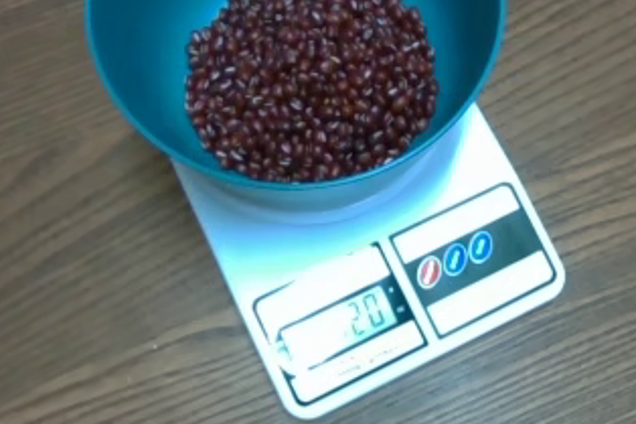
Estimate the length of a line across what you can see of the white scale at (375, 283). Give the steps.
Real size: about 15.2 cm
Opposite edges: (233, 297), (513, 170)
Apparent size = sqrt((513 - 233)^2 + (297 - 170)^2) = 307 px
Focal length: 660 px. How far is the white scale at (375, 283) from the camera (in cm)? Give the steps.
Depth = focal length * real size / apparent size = 660 * 15.2 / 307 = 32.7 cm
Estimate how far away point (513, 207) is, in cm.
32.9
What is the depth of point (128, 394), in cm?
32.0
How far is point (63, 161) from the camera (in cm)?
34.9
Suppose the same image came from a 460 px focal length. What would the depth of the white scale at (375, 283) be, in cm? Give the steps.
Depth = focal length * real size / apparent size = 460 * 15.2 / 307 = 22.8 cm
